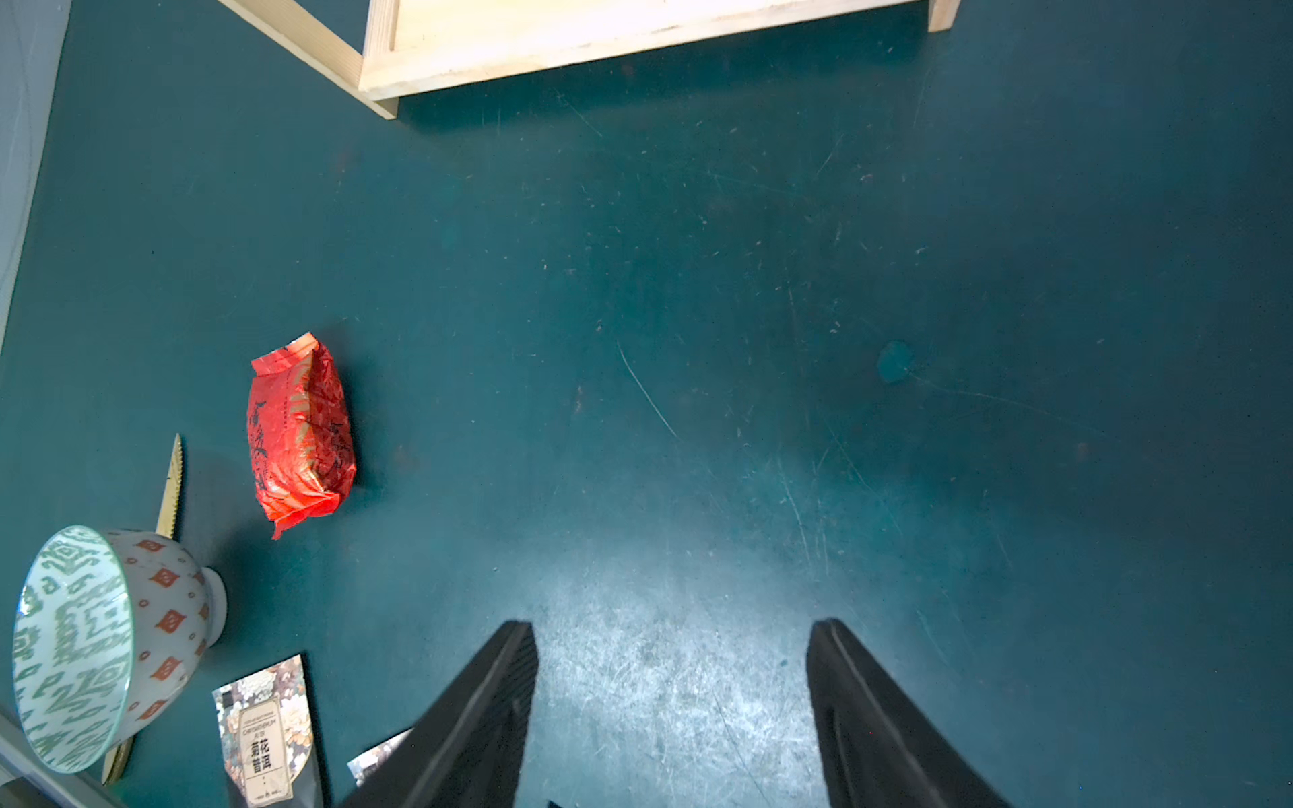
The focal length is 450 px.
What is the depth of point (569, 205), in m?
0.24
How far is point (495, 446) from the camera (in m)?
0.23
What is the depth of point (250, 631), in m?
0.28
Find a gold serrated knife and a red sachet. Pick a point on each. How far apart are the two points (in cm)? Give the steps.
Gold serrated knife: pixel (177, 466), depth ~ 31.5 cm
Red sachet: pixel (298, 422), depth ~ 24.3 cm
Gap across the image ~ 14.6 cm
Depth gap = 31.5 - 24.3 = 7.2 cm
Straight-line distance = sqrt(gap across the image**2 + depth gap**2) = sqrt(14.6**2 + 7.2**2) = 16.3 cm
